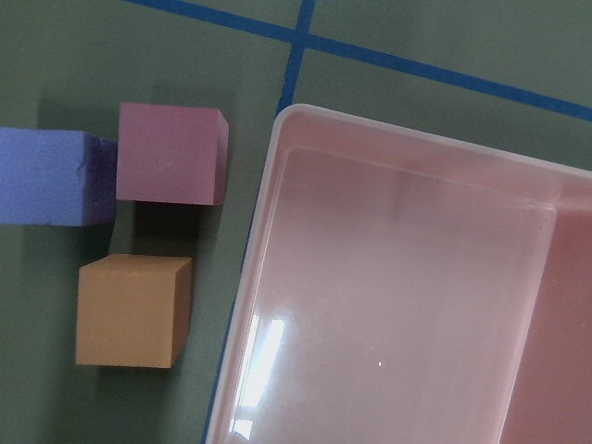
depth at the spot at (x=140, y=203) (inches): 12.8
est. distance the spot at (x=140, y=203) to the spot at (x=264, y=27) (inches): 6.4
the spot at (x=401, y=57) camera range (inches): 12.9
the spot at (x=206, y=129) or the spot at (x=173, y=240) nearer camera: spot at (x=206, y=129)
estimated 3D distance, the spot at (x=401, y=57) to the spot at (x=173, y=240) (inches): 8.9
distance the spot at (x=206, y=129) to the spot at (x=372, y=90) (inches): 5.4
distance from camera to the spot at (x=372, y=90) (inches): 12.9
